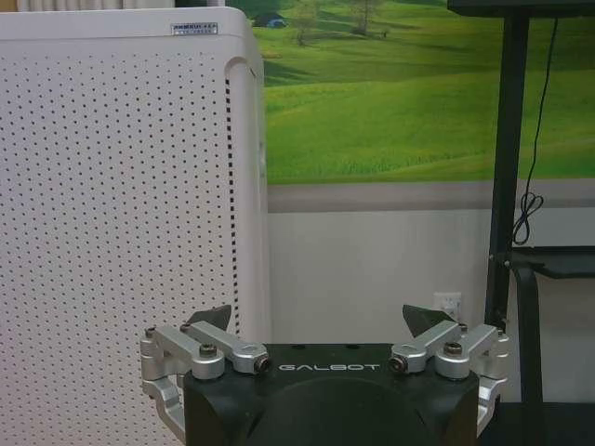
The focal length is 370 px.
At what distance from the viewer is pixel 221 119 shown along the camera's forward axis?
1.832 feet

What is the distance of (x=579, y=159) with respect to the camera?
1034 mm

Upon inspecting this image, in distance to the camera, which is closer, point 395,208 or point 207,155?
point 207,155

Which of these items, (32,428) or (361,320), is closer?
(32,428)

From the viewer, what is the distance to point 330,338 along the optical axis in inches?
45.66

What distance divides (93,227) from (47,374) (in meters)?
0.281

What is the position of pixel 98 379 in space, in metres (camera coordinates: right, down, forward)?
(-0.348, 0.261, 0.630)

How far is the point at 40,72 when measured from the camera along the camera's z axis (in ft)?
1.815

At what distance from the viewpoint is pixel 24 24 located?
543mm

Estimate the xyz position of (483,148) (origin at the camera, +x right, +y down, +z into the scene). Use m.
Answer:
(0.530, -0.231, 1.043)

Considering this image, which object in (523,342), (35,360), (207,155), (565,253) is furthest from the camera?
(565,253)

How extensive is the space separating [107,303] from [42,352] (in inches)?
6.02

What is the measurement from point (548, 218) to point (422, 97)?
20.34 inches

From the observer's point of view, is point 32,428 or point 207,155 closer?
point 207,155

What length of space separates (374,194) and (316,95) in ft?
1.085

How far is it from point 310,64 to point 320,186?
1.127ft

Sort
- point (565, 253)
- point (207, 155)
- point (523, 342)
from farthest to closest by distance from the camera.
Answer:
1. point (565, 253)
2. point (523, 342)
3. point (207, 155)

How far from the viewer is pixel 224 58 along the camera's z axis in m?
0.546

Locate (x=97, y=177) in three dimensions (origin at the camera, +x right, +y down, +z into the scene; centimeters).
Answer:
(-31.9, -8.1, 57.6)

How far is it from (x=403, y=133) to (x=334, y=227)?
33.5cm

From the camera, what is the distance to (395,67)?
3.340 feet

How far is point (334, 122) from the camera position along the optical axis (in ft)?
3.445

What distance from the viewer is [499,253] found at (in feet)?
3.107
